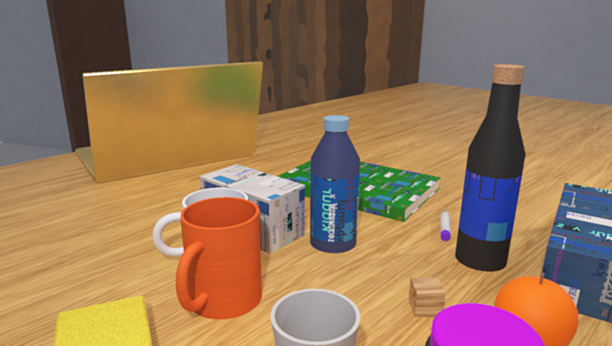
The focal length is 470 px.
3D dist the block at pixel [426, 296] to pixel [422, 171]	447 mm.
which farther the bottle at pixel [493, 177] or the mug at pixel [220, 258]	The bottle.
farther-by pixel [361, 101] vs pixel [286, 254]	920 mm.
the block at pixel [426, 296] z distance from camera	454 mm.
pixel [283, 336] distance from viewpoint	321 mm.
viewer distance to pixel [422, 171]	872 mm.
